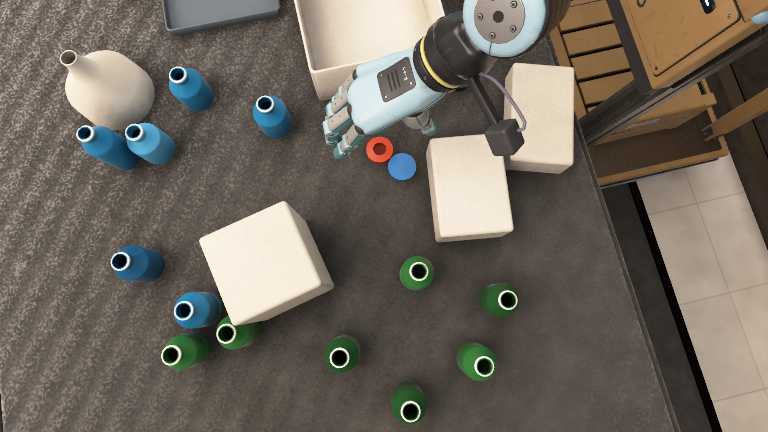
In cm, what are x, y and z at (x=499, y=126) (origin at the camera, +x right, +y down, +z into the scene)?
(9.9, -7.7, 38.8)

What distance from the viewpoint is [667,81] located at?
0.65 metres

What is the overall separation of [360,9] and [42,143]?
530mm

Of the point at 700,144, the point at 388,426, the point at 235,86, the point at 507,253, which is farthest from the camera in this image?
the point at 700,144

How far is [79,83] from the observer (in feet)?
2.04

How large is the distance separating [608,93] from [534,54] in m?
0.52

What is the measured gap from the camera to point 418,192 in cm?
67.4

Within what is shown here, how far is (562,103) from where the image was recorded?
2.120 feet

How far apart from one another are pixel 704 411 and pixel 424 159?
4.066ft

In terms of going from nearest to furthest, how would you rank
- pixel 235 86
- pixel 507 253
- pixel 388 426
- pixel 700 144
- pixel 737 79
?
pixel 388 426
pixel 507 253
pixel 235 86
pixel 700 144
pixel 737 79

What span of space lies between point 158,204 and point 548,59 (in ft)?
2.09

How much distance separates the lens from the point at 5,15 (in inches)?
28.52

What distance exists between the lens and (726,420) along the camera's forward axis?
128.6cm

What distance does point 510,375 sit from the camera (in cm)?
62.7

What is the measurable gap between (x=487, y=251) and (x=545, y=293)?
3.96 inches

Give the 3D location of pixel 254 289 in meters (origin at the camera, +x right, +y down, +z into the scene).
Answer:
(-0.146, 0.083, 0.509)

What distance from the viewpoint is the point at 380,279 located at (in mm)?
650

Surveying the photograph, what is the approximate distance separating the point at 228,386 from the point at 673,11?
0.79 meters

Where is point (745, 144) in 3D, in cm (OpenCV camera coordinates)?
(109.3, -21.6, 136.7)

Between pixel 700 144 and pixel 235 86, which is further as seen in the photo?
pixel 700 144

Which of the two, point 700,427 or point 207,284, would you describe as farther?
point 700,427

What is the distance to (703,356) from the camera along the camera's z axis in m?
1.32
